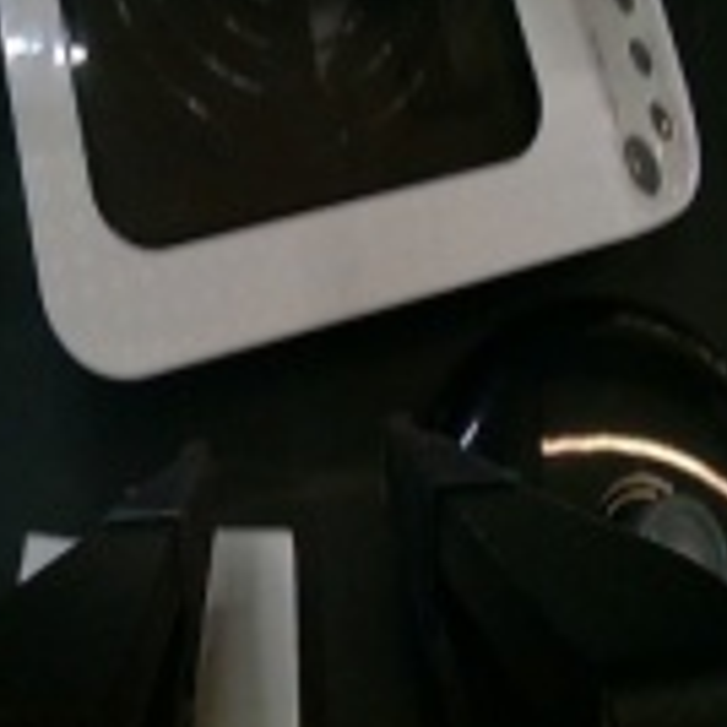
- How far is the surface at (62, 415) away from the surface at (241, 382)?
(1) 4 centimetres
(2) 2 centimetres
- 1
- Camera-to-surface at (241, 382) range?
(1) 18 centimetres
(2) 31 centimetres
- 1
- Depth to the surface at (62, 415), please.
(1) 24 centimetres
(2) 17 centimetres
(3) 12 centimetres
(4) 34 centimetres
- 2
